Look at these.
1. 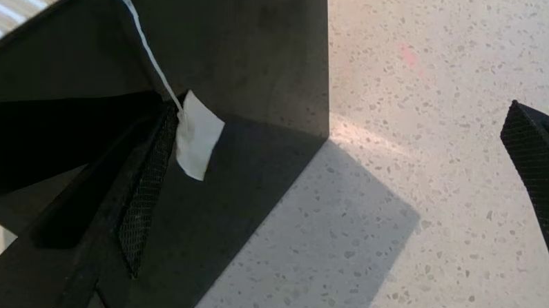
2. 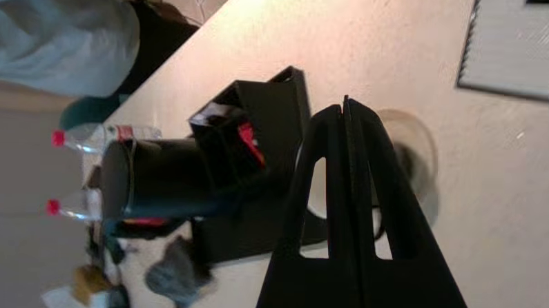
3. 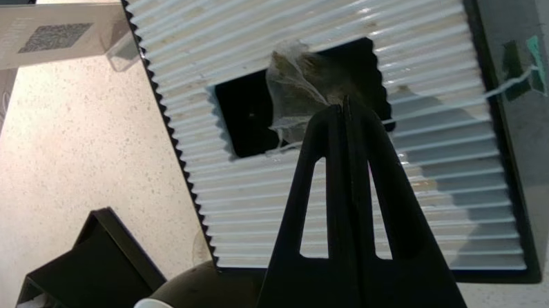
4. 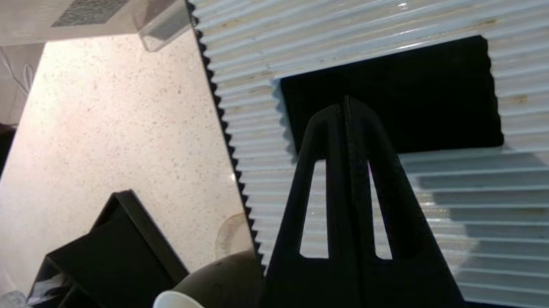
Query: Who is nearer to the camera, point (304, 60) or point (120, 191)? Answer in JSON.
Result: {"value": "point (304, 60)"}
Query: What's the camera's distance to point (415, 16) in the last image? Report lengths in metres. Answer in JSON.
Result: {"value_m": 0.114}
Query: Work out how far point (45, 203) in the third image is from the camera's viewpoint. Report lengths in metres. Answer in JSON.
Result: {"value_m": 0.608}
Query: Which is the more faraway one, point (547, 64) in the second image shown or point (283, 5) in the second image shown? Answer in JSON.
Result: {"value": "point (283, 5) in the second image shown"}
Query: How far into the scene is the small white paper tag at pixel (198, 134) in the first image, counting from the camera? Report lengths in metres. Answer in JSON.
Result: {"value_m": 0.145}
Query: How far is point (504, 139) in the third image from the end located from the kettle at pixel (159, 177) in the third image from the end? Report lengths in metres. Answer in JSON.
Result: {"value_m": 0.453}
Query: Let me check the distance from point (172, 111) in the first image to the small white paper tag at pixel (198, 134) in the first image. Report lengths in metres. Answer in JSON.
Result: {"value_m": 0.021}
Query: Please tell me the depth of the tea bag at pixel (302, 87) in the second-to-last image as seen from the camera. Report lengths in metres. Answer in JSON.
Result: {"value_m": 0.147}
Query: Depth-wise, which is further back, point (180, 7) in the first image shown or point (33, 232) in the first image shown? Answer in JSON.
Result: {"value": "point (180, 7) in the first image shown"}
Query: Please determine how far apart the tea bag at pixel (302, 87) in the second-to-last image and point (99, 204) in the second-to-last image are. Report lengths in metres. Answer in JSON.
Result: {"value_m": 0.448}
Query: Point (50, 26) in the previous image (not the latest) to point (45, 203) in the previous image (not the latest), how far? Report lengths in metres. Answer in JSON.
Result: {"value_m": 0.353}
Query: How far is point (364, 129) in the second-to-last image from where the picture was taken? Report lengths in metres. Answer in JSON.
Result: {"value_m": 0.109}
